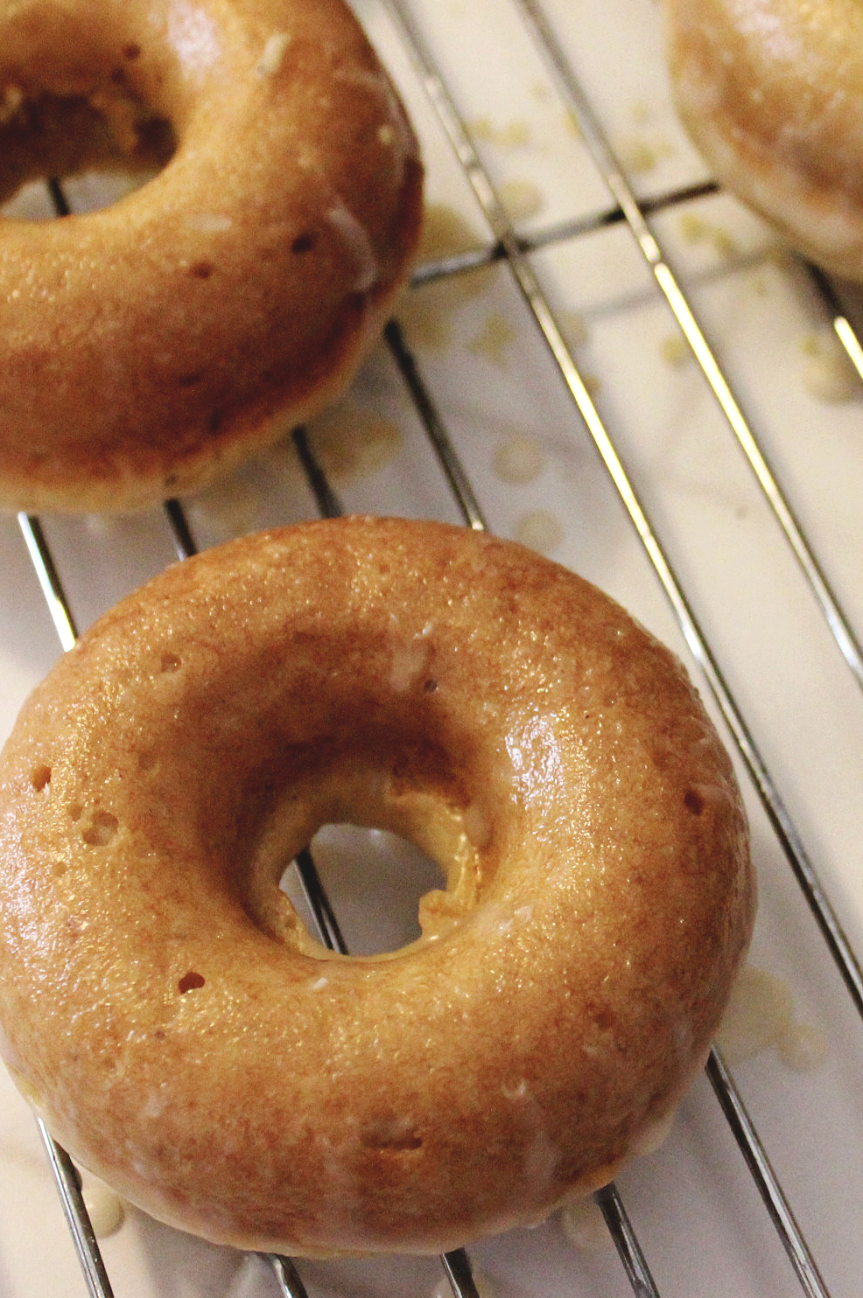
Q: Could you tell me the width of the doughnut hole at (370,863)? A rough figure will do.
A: 26mm
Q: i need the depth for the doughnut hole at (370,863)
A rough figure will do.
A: 215mm
